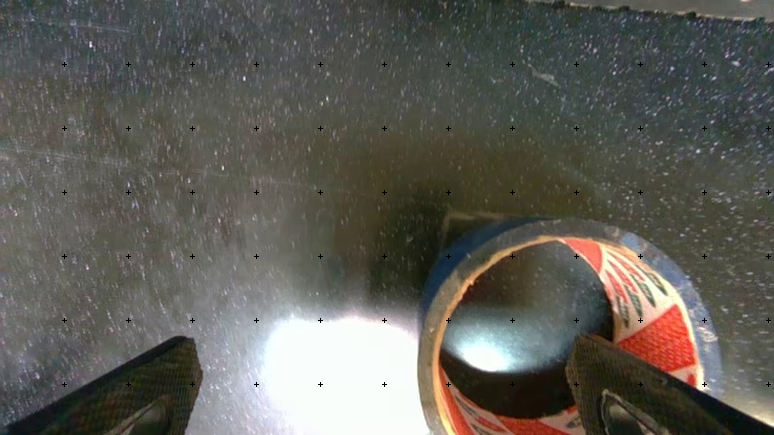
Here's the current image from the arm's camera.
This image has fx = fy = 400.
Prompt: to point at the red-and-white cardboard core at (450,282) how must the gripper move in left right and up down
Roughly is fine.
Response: 2 centimetres right; 0 centimetres up

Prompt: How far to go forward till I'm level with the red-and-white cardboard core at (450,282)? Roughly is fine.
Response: 2 centimetres

